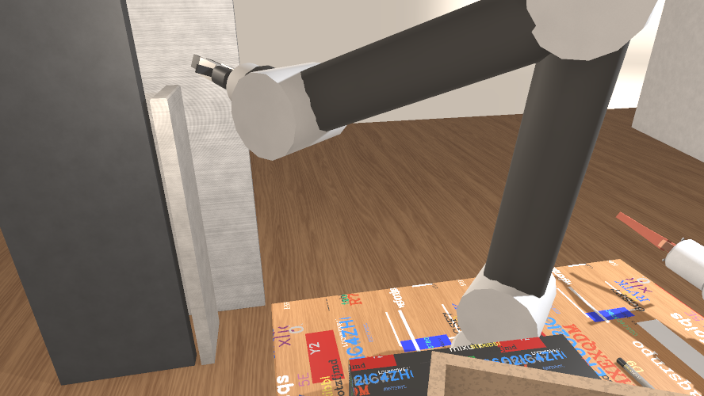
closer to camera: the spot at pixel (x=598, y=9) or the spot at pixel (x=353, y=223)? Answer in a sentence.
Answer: I'd say the spot at pixel (x=598, y=9).
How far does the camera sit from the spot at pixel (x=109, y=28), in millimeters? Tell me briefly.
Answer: 1067 mm.
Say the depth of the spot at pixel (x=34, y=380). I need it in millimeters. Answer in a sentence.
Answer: The spot at pixel (x=34, y=380) sits about 1477 mm away.
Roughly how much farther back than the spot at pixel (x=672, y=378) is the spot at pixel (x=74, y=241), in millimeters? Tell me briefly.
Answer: Around 704 mm, I think.
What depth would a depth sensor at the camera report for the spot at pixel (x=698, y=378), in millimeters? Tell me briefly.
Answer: Looks like 561 mm.
